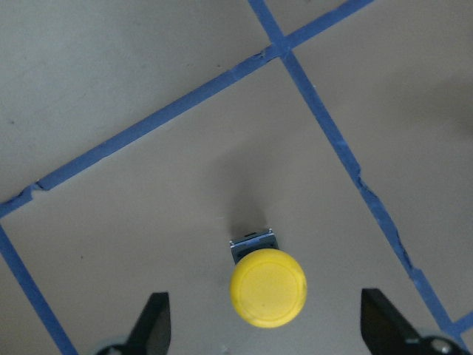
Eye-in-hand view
TCP approach offset of the small yellow-capped push-button	13 millimeters.
gripper-frame in-plane fingertip move to the small yellow-capped push-button	3 millimeters right, then 3 millimeters up.
